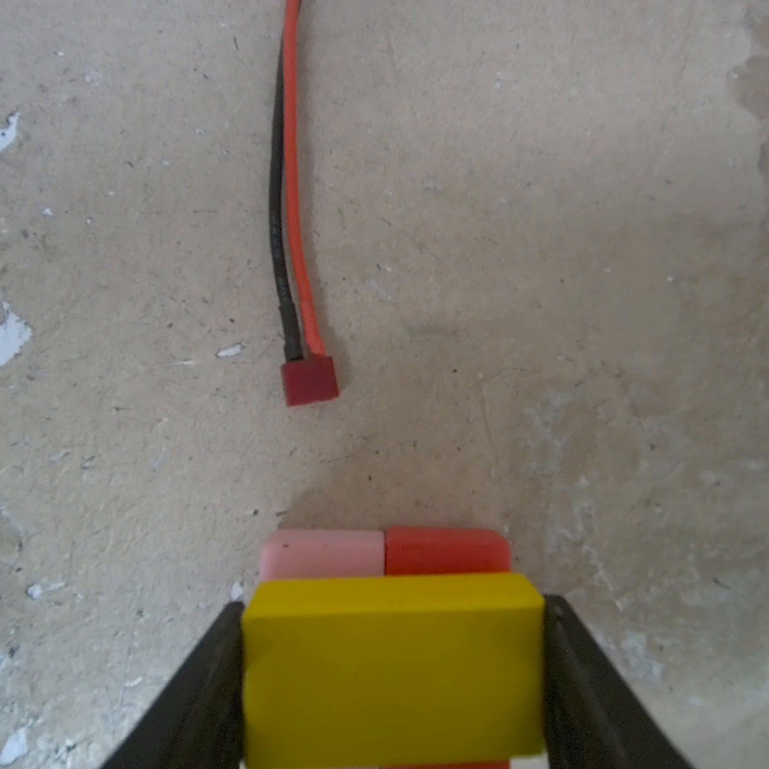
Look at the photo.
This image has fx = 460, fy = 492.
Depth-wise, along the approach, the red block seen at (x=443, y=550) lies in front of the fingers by 1.8 centimeters.
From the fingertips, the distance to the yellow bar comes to 1.2 centimeters.
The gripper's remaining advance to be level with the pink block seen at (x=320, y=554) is 1.7 centimeters.
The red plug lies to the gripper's left.
